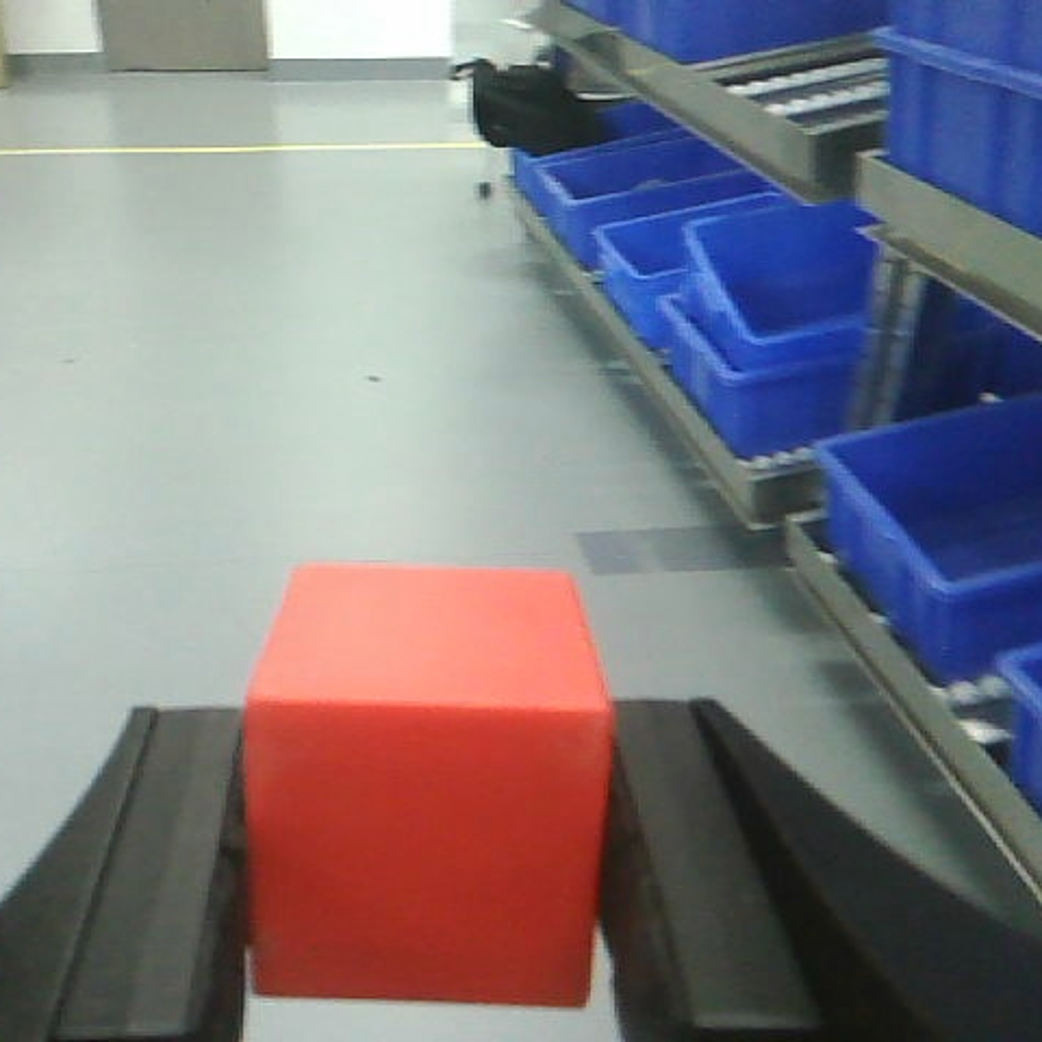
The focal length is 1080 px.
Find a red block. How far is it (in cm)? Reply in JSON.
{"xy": [428, 739], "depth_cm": 10.3}
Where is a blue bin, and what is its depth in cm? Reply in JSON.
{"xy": [969, 515], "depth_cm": 144.3}
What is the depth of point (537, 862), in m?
0.107
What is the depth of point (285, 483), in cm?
203.1
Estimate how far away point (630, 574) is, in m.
1.827
